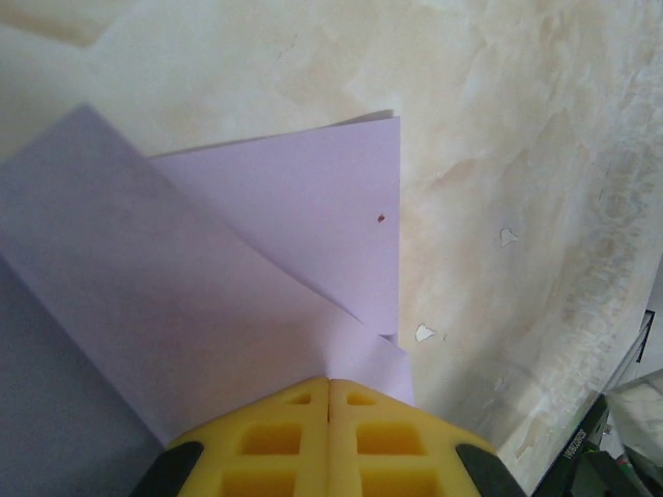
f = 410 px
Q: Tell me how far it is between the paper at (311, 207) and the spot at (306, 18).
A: My estimate is 0.032 metres.
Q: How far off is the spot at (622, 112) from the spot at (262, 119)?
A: That's roughly 0.221 metres.
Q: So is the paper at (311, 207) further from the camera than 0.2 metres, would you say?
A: no
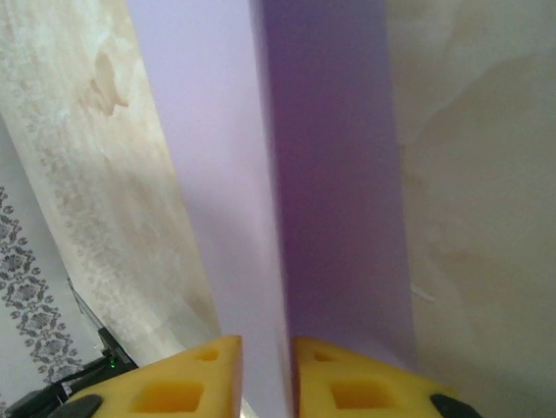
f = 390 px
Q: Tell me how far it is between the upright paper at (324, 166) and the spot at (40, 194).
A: My estimate is 0.586 metres.
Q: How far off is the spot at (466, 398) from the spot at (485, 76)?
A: That's roughly 0.068 metres.
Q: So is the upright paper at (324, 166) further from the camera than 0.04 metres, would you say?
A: yes
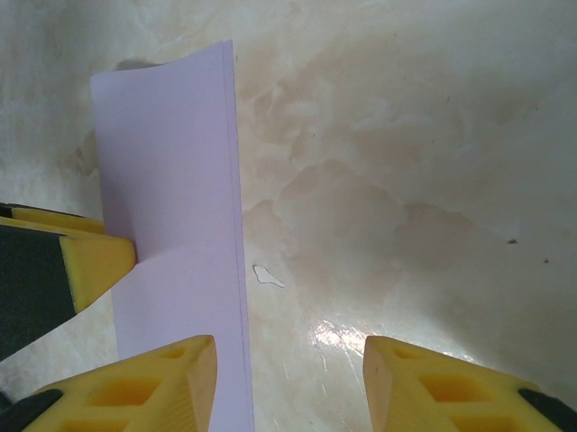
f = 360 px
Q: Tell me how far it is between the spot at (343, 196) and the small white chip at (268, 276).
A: My estimate is 0.048 metres.
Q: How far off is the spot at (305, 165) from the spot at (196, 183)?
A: That's roughly 0.062 metres.
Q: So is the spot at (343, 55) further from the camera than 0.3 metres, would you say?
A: no
